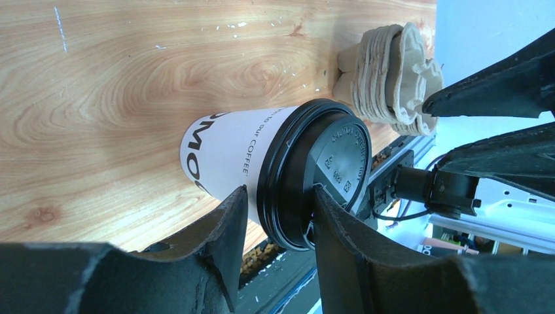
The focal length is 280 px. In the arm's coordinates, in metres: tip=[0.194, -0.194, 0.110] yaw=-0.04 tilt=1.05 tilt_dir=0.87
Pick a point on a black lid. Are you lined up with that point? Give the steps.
Black lid: pixel (319, 150)
Where the gripper would land if lowered vertically: (199, 172)
Offset right in the picture ≈ 0.008 m
Offset up in the picture ≈ 0.023 m
Picture right, in the arm's axes = (cos(yaw), sin(yaw)) = (cos(-0.04), sin(-0.04)) = (0.999, -0.040)
Picture up, in the arm's axes = (-sin(yaw), cos(yaw)) = (0.040, 0.999)
Move = offset right × picture right + offset up × picture up = 0.008 × (0.999, -0.040) + 0.023 × (0.040, 0.999) = (0.009, 0.023) m
New position = tip + move = (0.194, -0.194) + (0.009, 0.023) = (0.203, -0.171) m
Length of the move = √(0.009² + 0.023²) = 0.025 m
Lined up (within 0.02 m)? 0.025 ≥ 0.02, so no
